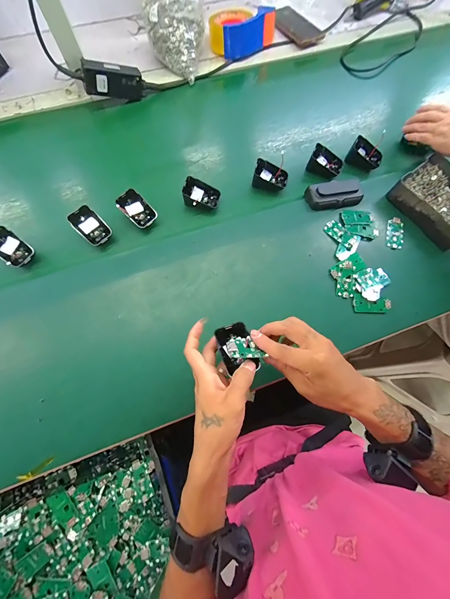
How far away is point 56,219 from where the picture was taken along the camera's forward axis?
48.2 cm

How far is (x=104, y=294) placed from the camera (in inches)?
17.12

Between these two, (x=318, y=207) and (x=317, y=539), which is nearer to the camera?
(x=317, y=539)

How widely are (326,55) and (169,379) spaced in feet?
2.86

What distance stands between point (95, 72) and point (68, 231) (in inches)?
13.02

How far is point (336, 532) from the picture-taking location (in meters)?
0.24

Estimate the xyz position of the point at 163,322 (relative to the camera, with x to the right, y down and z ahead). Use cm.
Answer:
(-10.4, 3.9, 42.9)

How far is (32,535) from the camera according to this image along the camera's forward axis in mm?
414

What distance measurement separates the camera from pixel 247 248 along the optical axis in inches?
18.25

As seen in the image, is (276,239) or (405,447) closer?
(405,447)

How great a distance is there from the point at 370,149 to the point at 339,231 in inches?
8.35

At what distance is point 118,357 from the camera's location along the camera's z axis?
16.48 inches

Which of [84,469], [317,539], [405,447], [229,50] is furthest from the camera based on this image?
[229,50]

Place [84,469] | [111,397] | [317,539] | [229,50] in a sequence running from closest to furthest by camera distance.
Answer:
[317,539]
[111,397]
[84,469]
[229,50]

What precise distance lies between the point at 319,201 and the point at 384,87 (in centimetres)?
75.2

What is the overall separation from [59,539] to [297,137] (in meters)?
0.88

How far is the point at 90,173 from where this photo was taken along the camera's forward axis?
587 millimetres

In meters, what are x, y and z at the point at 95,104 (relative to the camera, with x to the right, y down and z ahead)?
(-0.298, -0.448, 0.586)

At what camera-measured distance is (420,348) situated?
33.33 inches

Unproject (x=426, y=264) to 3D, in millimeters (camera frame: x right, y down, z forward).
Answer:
(396, -69, 502)

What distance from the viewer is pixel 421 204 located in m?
0.47

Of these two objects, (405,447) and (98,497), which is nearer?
(405,447)

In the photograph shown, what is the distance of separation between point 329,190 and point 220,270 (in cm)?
26.5
